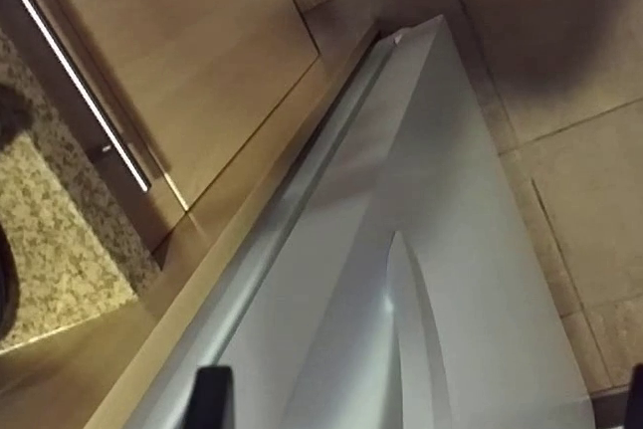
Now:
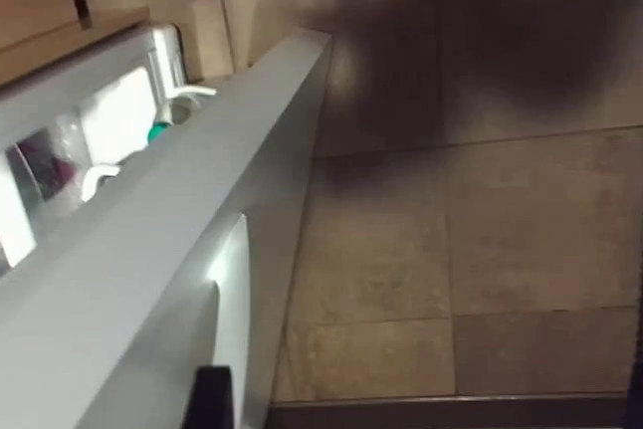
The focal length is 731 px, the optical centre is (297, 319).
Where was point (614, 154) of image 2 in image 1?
out of view
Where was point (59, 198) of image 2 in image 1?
hidden
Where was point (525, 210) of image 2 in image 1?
out of view
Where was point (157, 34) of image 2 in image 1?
[397, 40]
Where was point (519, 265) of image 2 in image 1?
out of view
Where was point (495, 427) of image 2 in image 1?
out of view
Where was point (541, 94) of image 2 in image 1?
out of view
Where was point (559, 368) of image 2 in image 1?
out of view
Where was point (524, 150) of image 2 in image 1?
out of view
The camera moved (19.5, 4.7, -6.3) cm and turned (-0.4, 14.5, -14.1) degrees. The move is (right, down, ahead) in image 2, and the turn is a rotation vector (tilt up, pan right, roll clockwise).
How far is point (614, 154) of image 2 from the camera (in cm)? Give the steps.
Match in image 1: out of view, so can't triangulate
Depth ~ 124.3 cm
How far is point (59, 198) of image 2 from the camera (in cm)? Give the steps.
Match in image 1: hidden, so can't triangulate
Depth ~ 115.0 cm
